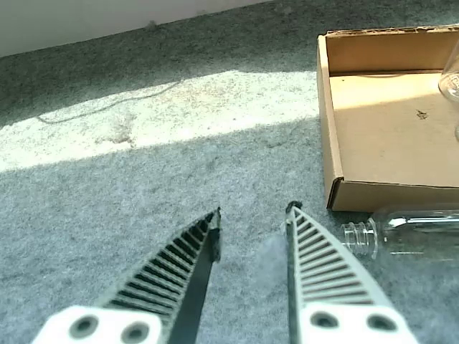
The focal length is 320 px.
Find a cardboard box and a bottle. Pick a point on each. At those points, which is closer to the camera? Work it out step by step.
Cardboard box: pixel (391, 145), depth ≈ 25.3 cm
Bottle: pixel (423, 231), depth ≈ 18.9 cm
Depths: 18.9 < 25.3
Closer: bottle
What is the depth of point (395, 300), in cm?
19.4
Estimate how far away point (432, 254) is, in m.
0.205
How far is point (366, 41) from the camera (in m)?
0.280
